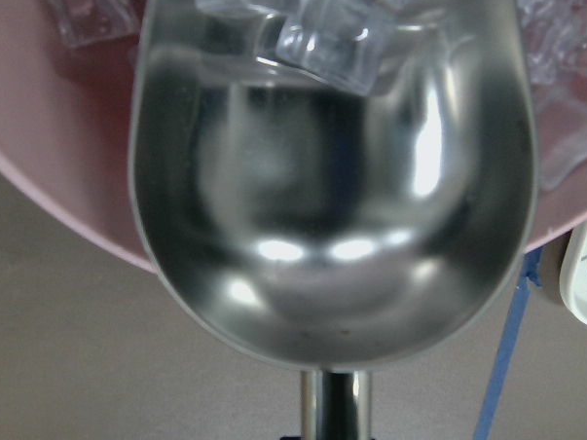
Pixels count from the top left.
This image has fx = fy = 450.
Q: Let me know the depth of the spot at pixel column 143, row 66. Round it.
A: 0.12 meters
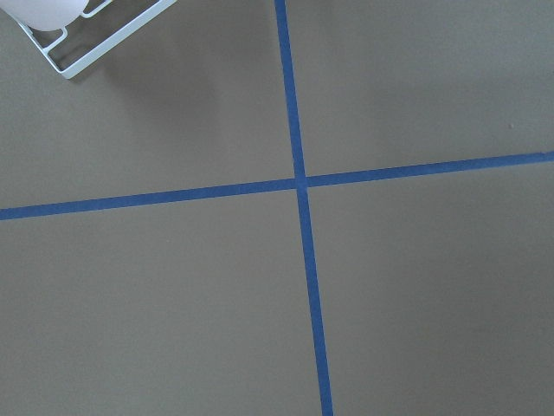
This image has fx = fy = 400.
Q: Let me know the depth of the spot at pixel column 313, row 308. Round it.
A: 0.36 meters
